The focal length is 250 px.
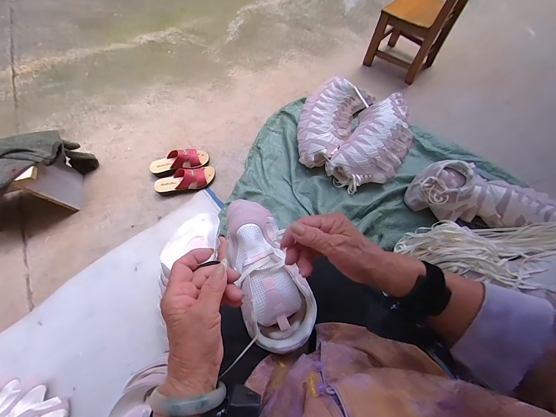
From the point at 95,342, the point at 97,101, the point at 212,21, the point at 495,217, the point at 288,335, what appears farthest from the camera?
the point at 212,21

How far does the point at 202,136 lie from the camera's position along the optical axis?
3.640 feet

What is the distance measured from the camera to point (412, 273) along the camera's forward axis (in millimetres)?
263

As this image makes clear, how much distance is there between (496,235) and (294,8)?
1.79 m

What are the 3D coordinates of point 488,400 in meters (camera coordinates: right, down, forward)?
(0.169, 0.154, 0.197)

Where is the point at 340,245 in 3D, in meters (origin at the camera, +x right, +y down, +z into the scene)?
(0.066, 0.040, 0.262)

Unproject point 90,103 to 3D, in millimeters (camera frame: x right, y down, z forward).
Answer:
(-934, -525, 1228)

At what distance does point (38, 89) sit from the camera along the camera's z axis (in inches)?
50.19

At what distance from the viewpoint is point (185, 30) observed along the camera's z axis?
1554mm

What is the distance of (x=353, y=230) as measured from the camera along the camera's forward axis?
0.890ft

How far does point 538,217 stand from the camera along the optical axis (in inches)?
32.78

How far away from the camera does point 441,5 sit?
1.04 m

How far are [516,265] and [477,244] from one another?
14.3 centimetres

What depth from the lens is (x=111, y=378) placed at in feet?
2.42

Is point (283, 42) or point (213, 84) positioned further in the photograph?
point (283, 42)

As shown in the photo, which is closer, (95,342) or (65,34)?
(95,342)

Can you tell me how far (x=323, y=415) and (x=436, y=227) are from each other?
2.411 feet

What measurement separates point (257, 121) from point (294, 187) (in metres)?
0.41

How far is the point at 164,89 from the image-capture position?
1263 millimetres

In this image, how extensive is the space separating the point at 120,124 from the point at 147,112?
0.448 feet

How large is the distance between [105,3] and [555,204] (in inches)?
103.14

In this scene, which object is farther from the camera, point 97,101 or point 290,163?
point 97,101

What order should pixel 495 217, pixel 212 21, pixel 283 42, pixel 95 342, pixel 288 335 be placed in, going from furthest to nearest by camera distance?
1. pixel 212 21
2. pixel 283 42
3. pixel 495 217
4. pixel 95 342
5. pixel 288 335
